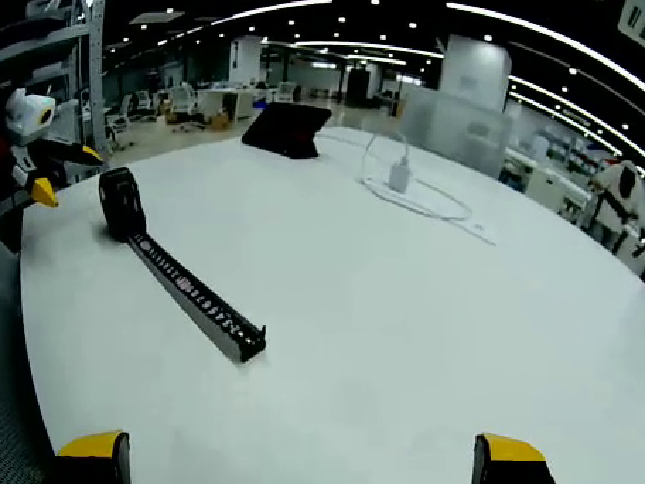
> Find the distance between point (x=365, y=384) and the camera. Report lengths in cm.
Somewhere near 18.9 cm.
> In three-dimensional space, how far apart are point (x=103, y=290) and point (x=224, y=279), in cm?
It's about 12.2 cm.
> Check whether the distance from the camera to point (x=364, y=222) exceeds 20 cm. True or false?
True
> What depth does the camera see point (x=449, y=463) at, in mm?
The depth is 140 mm.
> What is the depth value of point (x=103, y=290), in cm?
Estimated at 22.6 cm.
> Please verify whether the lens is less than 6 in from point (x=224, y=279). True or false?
False
